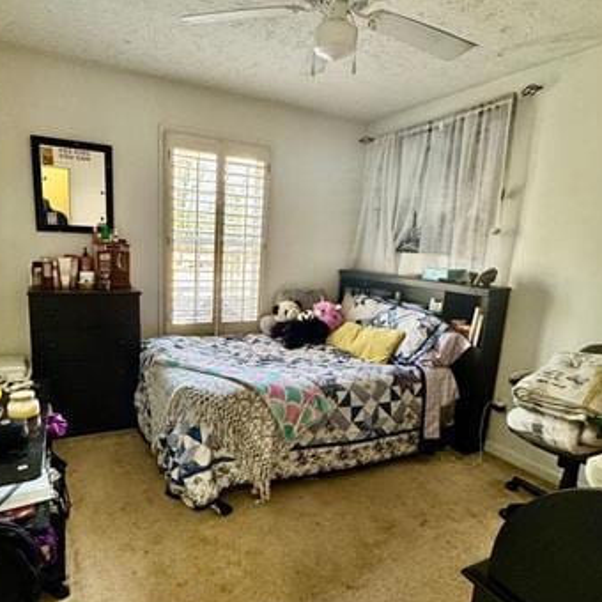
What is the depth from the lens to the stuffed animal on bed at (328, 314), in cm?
372.9
